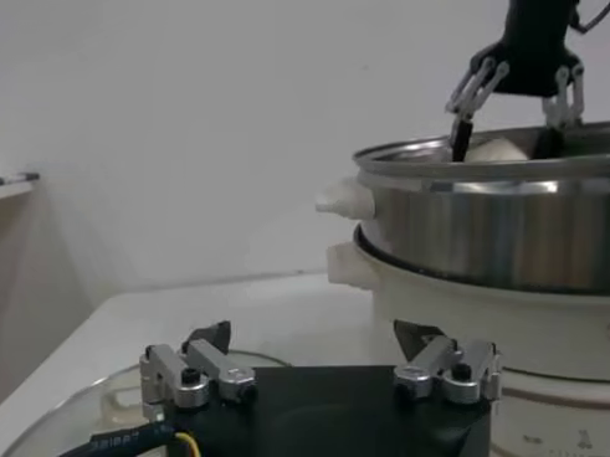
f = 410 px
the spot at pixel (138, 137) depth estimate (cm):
63
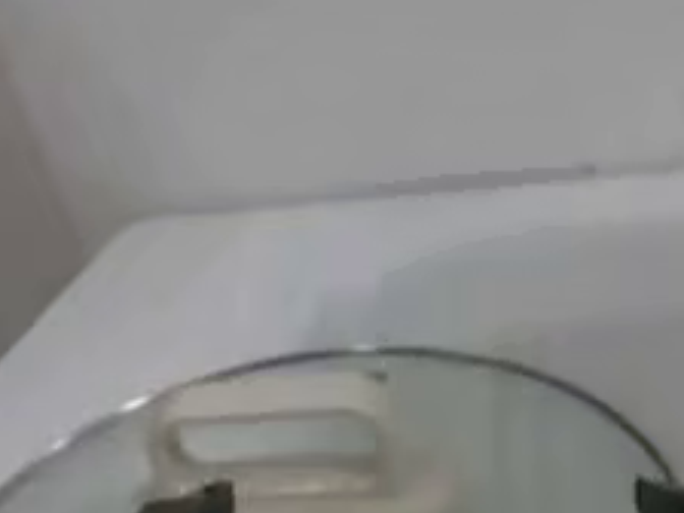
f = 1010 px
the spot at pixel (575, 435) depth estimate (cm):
41
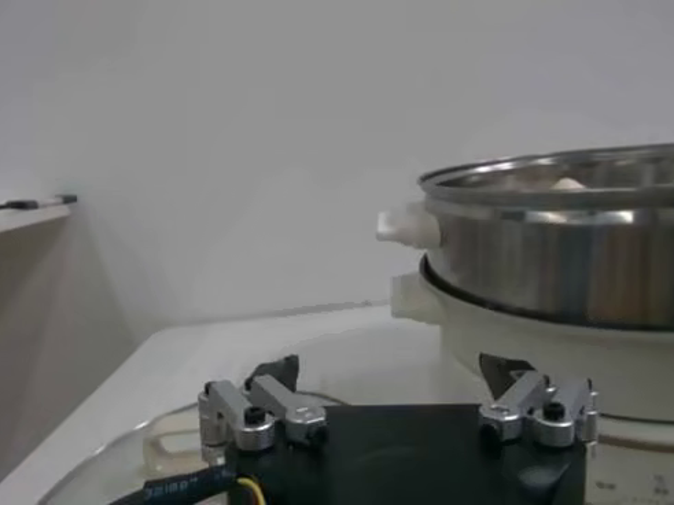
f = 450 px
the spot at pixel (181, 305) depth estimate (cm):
71
